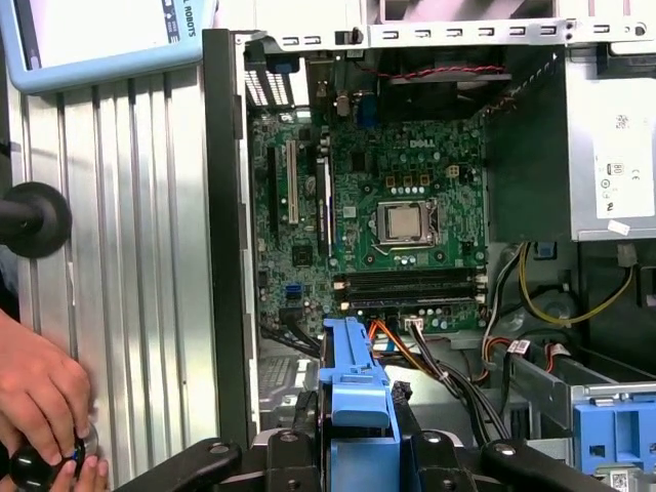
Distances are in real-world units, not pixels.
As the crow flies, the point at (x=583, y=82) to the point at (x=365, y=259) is 242 millimeters.
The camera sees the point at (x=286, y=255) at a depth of 430 millimeters.
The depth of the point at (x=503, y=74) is 289 millimeters.
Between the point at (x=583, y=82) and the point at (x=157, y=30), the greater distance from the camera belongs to the point at (x=157, y=30).
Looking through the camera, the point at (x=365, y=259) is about 431 millimeters away.
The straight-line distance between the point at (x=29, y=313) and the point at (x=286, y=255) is 297 millimeters.
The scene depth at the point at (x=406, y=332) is 430 millimeters.
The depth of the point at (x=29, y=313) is 447 millimeters.
